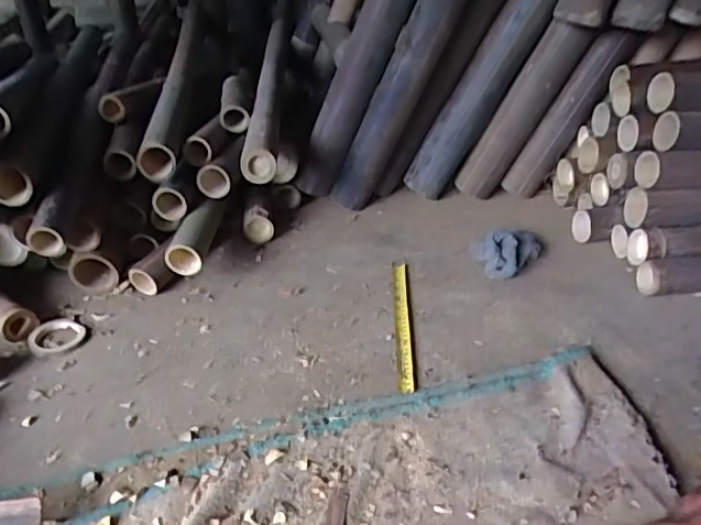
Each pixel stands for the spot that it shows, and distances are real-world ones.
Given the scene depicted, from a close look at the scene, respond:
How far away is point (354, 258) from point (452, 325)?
231 mm

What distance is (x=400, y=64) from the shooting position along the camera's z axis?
1.05 m

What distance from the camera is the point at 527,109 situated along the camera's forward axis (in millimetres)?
1105

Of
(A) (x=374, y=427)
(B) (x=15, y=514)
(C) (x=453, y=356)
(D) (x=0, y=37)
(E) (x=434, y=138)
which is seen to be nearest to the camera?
(B) (x=15, y=514)

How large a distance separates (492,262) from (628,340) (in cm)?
22.7

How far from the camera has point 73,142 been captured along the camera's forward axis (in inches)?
37.73

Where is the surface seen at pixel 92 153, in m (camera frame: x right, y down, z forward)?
(-0.406, -0.169, 0.978)

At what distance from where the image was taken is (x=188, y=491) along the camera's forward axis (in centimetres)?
64.4

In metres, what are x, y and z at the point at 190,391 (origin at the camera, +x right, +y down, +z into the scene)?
(-0.206, 0.167, 0.780)

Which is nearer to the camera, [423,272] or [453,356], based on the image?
[453,356]

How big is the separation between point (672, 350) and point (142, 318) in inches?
29.21

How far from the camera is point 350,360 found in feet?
2.73

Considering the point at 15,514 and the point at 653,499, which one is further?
the point at 653,499

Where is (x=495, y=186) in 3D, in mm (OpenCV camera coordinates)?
(271, -139, 1184)

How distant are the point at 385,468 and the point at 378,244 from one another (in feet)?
1.59

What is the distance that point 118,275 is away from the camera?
944 millimetres

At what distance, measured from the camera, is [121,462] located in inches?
26.65

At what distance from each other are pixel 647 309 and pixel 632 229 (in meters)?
0.14

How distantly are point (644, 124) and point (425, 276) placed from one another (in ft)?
1.30

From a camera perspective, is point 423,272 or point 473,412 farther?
point 423,272

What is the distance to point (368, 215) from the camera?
1152 mm

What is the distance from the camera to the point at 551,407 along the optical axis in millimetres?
746

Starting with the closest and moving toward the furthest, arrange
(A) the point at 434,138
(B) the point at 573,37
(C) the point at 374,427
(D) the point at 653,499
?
1. (D) the point at 653,499
2. (C) the point at 374,427
3. (B) the point at 573,37
4. (A) the point at 434,138
